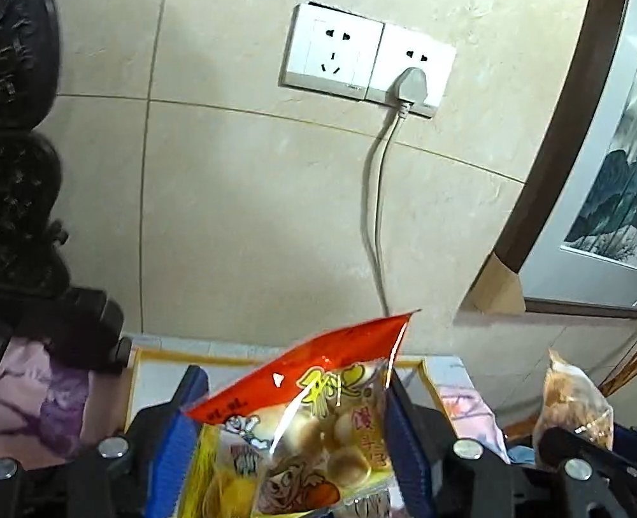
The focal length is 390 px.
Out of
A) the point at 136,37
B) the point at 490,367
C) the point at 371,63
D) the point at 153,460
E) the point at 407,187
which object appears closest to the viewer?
the point at 153,460

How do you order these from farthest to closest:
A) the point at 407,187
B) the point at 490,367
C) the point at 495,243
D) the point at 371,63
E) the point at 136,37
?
the point at 490,367 > the point at 495,243 > the point at 407,187 > the point at 371,63 > the point at 136,37

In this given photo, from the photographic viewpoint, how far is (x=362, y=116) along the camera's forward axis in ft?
1.31

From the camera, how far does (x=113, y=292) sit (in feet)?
1.55

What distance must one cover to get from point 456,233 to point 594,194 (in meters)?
0.24

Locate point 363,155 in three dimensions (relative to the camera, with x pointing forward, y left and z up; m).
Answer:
(0.425, -0.051, 0.115)

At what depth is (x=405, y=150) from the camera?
0.43m

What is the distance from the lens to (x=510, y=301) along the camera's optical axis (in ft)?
1.75

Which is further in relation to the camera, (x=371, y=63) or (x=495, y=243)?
(x=495, y=243)

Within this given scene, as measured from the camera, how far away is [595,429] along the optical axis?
0.13 metres

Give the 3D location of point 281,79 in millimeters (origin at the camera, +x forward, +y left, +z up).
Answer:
(360, 34, 179)

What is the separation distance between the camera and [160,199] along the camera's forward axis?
1.353 feet

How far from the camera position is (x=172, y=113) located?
0.36 meters

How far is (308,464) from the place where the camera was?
10.2 centimetres

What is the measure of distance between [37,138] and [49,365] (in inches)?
11.96

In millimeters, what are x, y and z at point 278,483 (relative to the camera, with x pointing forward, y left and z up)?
(101, 11, -66)

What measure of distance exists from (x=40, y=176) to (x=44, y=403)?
27.4 cm

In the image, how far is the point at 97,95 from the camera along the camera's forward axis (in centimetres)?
33.0

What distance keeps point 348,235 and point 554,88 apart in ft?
1.12

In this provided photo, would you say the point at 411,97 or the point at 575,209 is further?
the point at 575,209

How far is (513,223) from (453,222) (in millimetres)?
94

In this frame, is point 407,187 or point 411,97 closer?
point 411,97

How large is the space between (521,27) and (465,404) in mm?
536
